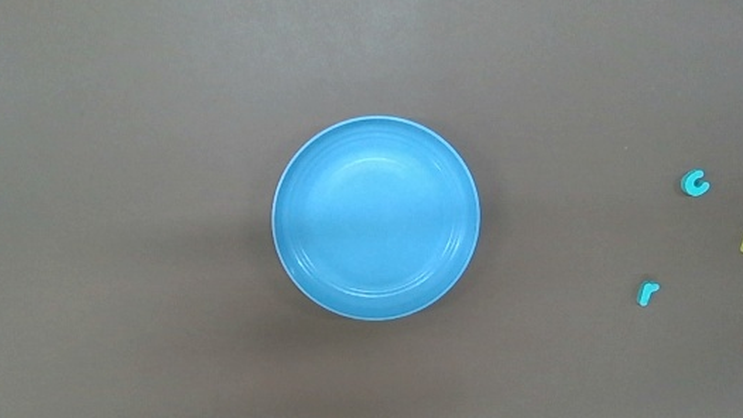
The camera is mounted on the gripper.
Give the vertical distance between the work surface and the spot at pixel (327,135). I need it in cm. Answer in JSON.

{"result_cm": 2}

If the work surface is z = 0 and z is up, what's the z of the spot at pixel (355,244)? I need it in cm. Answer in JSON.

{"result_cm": 0}

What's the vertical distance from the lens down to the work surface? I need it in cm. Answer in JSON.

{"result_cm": 53}

